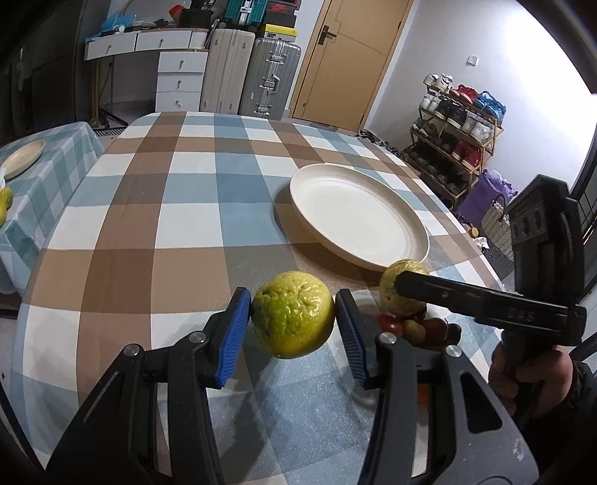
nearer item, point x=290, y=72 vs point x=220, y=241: point x=220, y=241
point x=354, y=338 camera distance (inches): 3.2
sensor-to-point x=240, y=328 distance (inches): 3.8
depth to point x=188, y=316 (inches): 6.9
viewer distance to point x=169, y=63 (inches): 47.1
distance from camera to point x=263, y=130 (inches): 20.5
